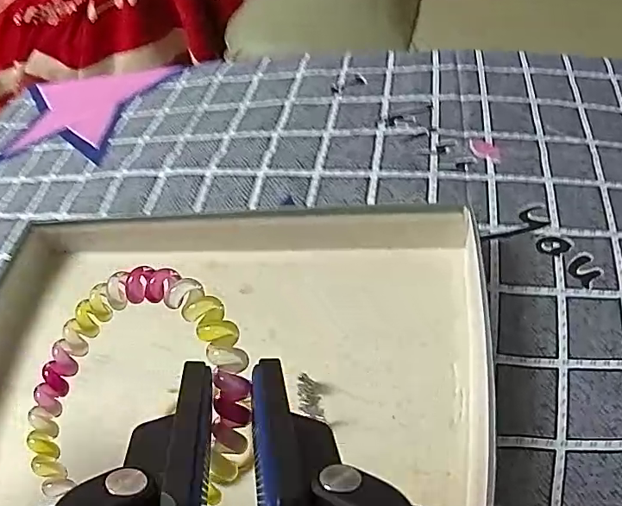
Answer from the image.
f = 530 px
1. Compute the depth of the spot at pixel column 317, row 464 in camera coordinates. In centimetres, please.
The depth is 8.6 cm.
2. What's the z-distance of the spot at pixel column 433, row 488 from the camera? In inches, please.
Around 8.6 in.
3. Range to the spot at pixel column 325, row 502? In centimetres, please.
I'd say 7.4 cm.
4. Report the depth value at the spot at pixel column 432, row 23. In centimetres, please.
It's roughly 66.7 cm from the lens.
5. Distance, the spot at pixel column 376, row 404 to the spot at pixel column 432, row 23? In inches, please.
That's roughly 23.0 in.
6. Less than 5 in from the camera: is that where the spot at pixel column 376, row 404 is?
Nope.
